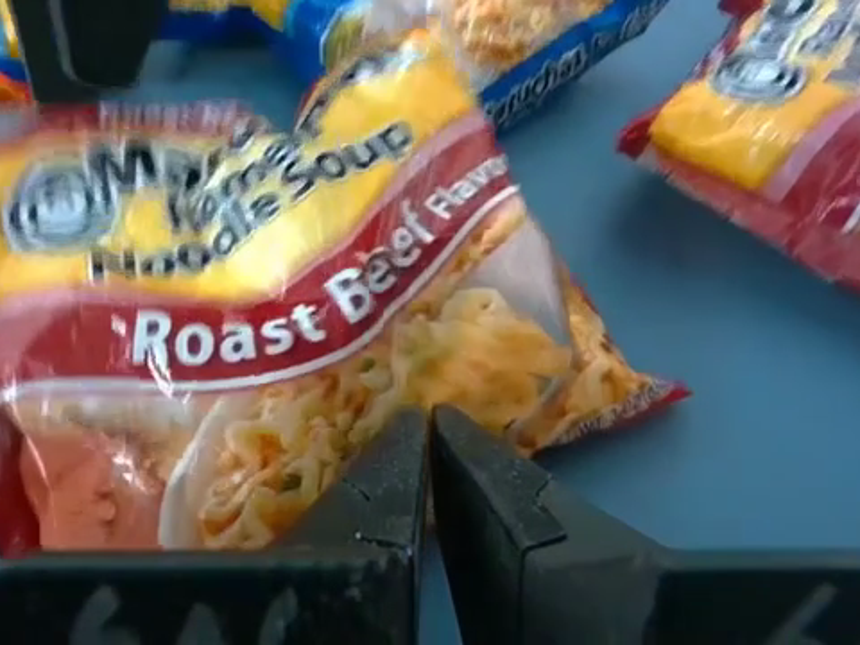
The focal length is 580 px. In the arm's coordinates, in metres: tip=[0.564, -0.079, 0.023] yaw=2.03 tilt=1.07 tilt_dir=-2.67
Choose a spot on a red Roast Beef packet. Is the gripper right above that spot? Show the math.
Red Roast Beef packet: at (260, 359)
Spot straight below the gripper: (427, 429)
Gap right in the image ≈ -0.028 m
Gap up in the image ≈ 0.002 m
Image right, in the arm's axes = (cos(yaw), sin(yaw)) = (cos(2.03), sin(2.03)) = (-0.443, 0.896)
Image up, in the arm's axes = (-sin(yaw), cos(yaw)) = (-0.896, -0.443)
Move = gap right · image right + gap up · image up = -0.028 · (-0.443, 0.896) + 0.002 · (-0.896, -0.443) = (0.011, -0.026) m
Target = tip + move = (0.564, -0.079) + (0.011, -0.026) = (0.575, -0.105) m
Distance to move = √(0.011² + (-0.026)²) = 0.028 m
Lined up (within 0.02 m)? 0.028 ≥ 0.02, so no
